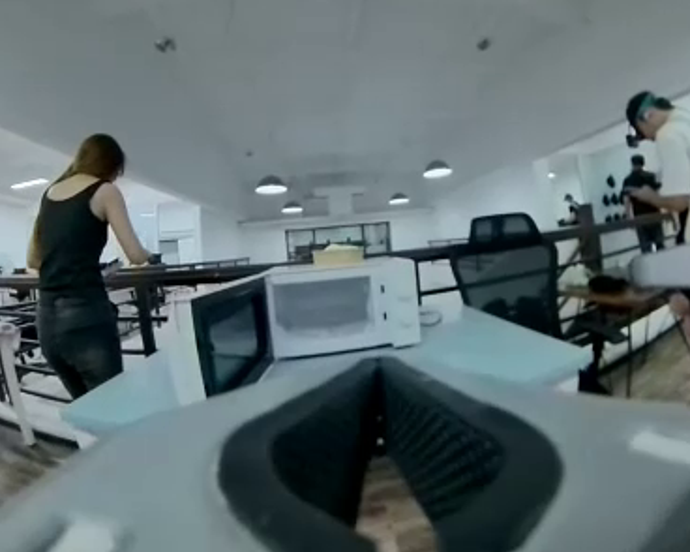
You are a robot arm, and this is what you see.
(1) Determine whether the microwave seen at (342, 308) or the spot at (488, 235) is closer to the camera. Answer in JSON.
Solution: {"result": "microwave seen at (342, 308)"}
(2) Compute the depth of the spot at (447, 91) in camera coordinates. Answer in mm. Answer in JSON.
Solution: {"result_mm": 3407}
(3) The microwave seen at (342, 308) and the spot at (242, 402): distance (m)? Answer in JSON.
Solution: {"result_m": 0.833}
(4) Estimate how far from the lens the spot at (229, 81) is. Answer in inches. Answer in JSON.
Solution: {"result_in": 117.6}
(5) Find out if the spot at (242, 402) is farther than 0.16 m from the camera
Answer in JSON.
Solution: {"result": false}
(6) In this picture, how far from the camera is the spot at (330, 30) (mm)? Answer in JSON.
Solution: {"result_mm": 2401}
